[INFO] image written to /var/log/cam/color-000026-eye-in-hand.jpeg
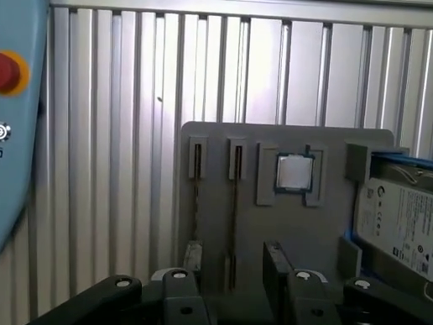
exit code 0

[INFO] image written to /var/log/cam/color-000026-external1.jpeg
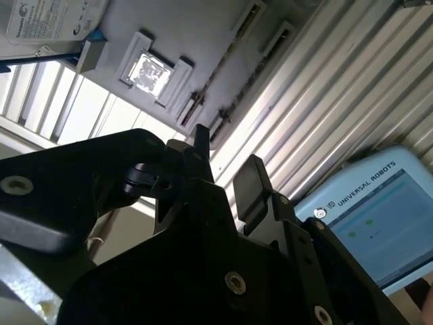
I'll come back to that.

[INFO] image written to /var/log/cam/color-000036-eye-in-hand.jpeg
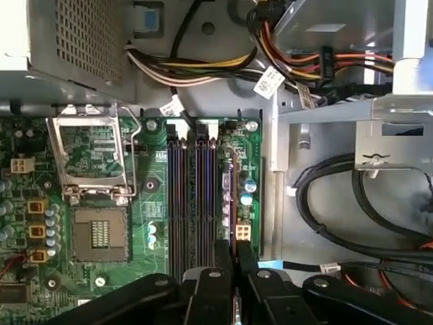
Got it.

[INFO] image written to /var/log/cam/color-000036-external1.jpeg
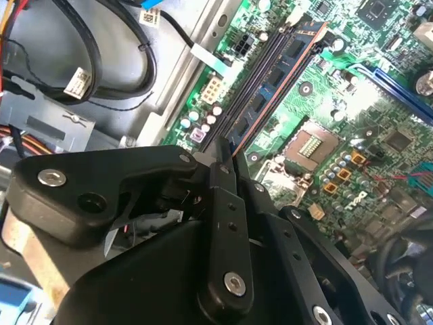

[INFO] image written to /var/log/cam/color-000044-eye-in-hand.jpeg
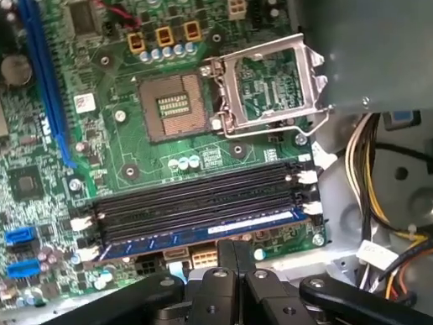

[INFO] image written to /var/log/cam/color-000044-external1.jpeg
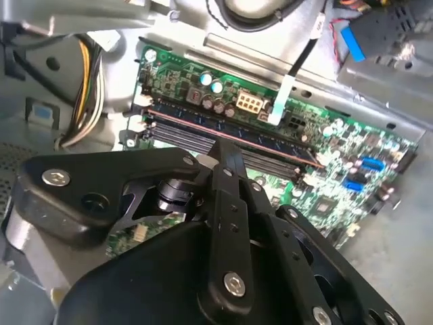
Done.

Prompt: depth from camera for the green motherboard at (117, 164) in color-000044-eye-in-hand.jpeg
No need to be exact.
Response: 22 cm

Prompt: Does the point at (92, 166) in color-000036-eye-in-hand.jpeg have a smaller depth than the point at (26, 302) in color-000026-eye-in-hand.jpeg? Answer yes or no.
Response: yes

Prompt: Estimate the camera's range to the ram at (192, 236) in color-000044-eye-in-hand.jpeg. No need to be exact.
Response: 21 cm

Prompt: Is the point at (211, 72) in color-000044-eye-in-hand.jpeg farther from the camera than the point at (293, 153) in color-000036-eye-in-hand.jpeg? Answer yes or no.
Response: no

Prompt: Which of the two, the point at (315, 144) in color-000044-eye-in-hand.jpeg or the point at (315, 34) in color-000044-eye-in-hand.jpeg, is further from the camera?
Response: the point at (315, 144) in color-000044-eye-in-hand.jpeg

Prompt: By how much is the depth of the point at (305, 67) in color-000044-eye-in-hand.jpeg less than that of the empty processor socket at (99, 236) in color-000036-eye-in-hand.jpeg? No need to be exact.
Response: 4 cm

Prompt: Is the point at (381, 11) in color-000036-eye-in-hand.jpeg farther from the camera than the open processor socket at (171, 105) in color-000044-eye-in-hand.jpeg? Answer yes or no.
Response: no

